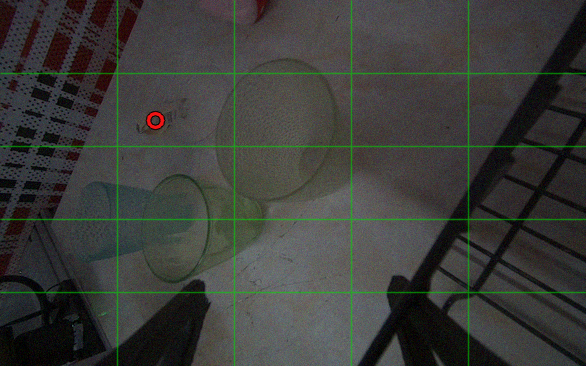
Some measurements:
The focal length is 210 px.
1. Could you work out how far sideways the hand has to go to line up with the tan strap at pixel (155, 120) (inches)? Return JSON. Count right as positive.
{"right_in": -9}
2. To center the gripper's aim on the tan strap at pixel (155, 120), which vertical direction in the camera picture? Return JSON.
{"estimate": "up"}
